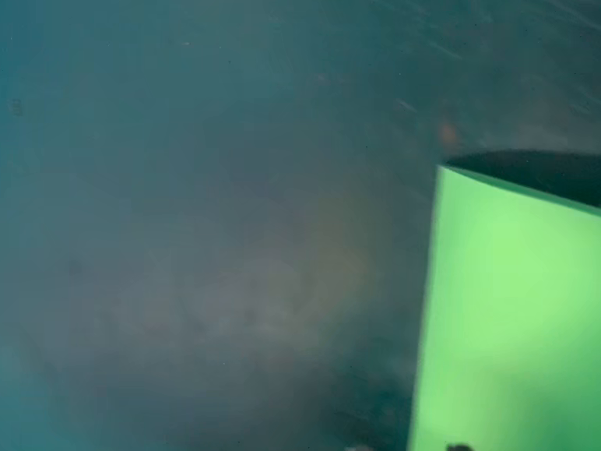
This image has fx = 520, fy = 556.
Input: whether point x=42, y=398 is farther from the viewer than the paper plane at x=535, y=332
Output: Yes
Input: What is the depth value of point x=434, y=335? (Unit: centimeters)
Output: 17.7 cm
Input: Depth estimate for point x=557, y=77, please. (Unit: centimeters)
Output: 13.1 cm
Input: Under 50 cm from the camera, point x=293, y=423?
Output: Yes
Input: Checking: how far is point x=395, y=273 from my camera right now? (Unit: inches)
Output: 7.4 in
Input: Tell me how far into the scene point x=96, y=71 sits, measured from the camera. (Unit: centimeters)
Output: 28.3 cm
